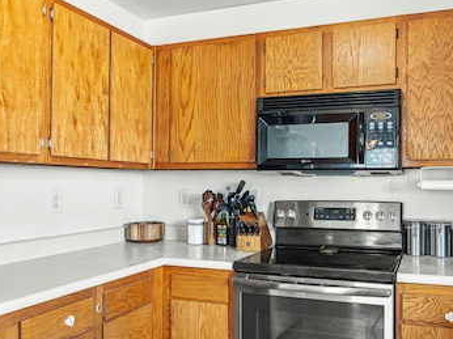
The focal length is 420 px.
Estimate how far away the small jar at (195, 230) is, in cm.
252.1
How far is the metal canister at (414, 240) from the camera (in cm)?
221.3
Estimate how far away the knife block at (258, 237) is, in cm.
236.7
